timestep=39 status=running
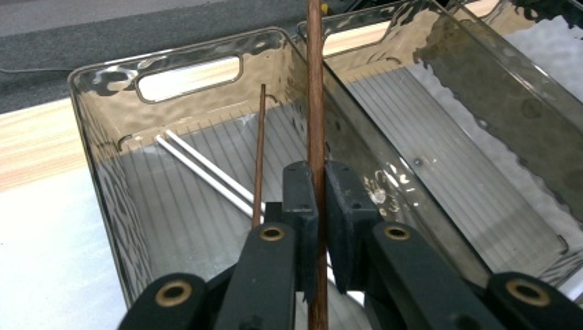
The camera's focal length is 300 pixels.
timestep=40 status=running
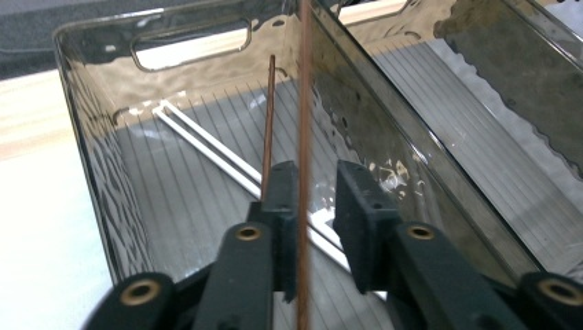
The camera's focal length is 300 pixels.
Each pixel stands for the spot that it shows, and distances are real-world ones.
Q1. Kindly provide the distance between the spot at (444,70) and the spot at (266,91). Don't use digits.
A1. one hundred eighty-eight millimetres

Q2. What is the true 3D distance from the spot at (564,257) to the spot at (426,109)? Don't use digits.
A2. one hundred fifty-five millimetres

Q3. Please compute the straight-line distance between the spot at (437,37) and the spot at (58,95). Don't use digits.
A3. three hundred sixty-five millimetres

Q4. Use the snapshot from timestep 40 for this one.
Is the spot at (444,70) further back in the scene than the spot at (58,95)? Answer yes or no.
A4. yes

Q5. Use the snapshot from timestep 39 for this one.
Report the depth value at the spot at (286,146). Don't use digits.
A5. two hundred seventy millimetres

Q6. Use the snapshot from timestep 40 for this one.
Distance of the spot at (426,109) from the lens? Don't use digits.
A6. two hundred seventy-five millimetres

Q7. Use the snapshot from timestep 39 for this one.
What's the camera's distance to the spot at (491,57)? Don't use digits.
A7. two hundred sixty-four millimetres

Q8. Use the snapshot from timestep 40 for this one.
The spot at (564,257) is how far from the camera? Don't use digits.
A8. two hundred twenty-five millimetres

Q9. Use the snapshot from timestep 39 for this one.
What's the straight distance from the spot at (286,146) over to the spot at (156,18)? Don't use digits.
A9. one thousand two hundred fifty-seven millimetres

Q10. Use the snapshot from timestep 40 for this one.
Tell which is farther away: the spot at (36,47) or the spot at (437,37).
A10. the spot at (36,47)

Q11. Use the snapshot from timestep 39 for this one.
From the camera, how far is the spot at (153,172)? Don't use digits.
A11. two hundred forty millimetres

